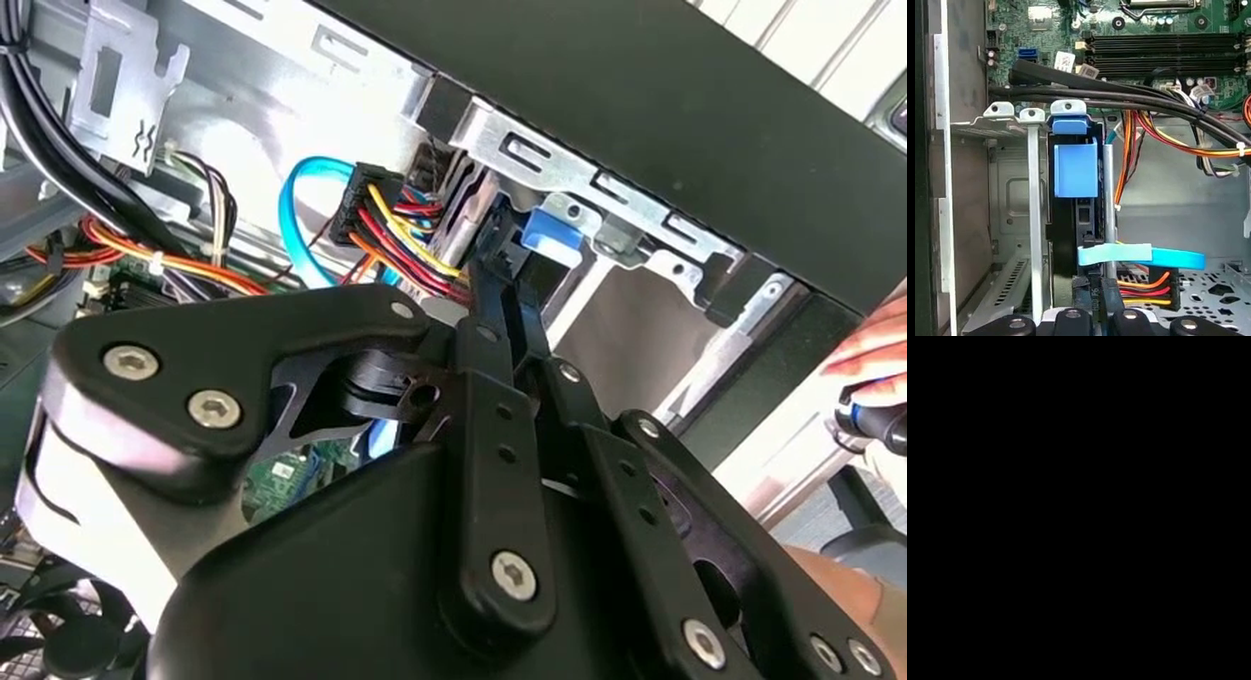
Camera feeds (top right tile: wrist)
- Need depth of the disk at column 1075, row 168 from the camera. Use a full sentence.
- The depth of the disk at column 1075, row 168 is 16.5 centimeters.
- Which one is closer to the lens, the spot at column 1120, row 326 or the spot at column 1096, row 211, in this image? Use a full sentence.
- The spot at column 1120, row 326 and the spot at column 1096, row 211 differ in depth, and the closer of them is the spot at column 1120, row 326.
- Of the two, the spot at column 925, row 204 and the spot at column 1241, row 174, which is closest to the camera? Use a full sentence.
- Between the spot at column 925, row 204 and the spot at column 1241, row 174, the one closer to the camera is the spot at column 925, row 204.
- For this photo, is the spot at column 1030, row 119 or the spot at column 1136, row 202 closer to the camera? Use a full sentence.
- Comparing the spot at column 1030, row 119 and the spot at column 1136, row 202, the smaller distance from the camera belongs to the spot at column 1030, row 119.
- How far back from the lens is the spot at column 1209, row 205? Use a full sentence.
- The distance from the camera to the spot at column 1209, row 205 is 32.5 centimeters.
- Roughly how far is the disk at column 1075, row 168 from the spot at column 1120, row 326 in the actual scene? Use a full sentence.
- In the real scene, the disk at column 1075, row 168 and the spot at column 1120, row 326 are separated by 7.9 centimeters, point to point.
- How far is the spot at column 1209, row 205 from the spot at column 1030, row 119? Use a full sentence.
- The distance of the spot at column 1209, row 205 from the spot at column 1030, row 119 is about 22.7 centimeters.
